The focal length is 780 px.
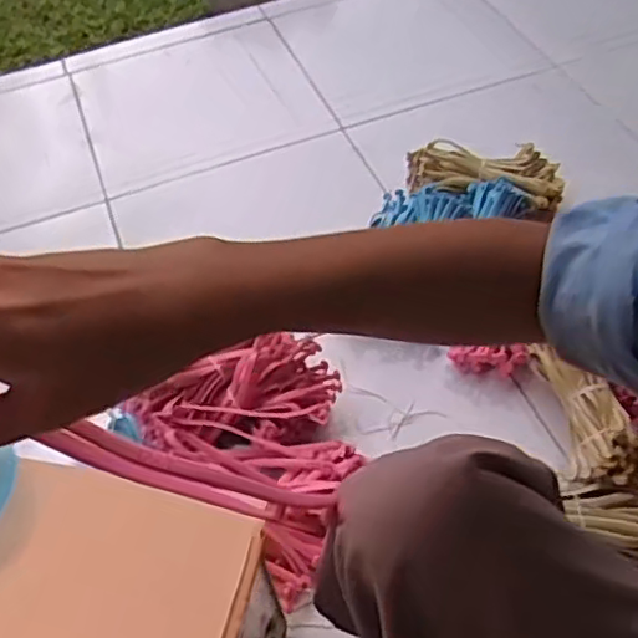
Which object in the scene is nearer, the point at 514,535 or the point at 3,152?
the point at 514,535

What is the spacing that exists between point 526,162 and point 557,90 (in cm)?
33.4

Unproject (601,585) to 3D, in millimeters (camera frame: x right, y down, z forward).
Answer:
(148, 140, 406)

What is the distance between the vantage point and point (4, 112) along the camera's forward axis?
1358mm

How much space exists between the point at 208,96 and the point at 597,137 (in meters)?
0.71

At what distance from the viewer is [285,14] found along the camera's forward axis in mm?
1454

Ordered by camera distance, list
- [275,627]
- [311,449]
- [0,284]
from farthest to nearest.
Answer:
[311,449] > [275,627] > [0,284]

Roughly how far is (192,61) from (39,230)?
435 mm

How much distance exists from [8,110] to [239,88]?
40.8 cm

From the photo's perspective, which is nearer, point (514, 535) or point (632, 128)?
point (514, 535)

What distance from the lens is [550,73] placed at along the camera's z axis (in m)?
1.28

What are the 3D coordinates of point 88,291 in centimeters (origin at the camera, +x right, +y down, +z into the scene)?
(-7.6, -0.9, 25.6)

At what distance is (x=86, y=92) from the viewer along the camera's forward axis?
1420 mm

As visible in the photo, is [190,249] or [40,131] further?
[40,131]

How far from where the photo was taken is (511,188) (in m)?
1.01

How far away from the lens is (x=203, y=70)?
1.40 meters

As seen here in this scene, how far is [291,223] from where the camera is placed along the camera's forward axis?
4.233 ft

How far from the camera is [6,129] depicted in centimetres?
136.7

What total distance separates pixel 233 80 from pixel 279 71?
0.281 ft

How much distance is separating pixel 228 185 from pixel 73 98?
0.40 meters

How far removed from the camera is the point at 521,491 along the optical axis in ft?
1.39

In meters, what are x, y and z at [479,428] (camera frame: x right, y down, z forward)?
(0.184, 0.126, 0.888)

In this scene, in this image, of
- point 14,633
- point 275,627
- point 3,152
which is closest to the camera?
point 14,633
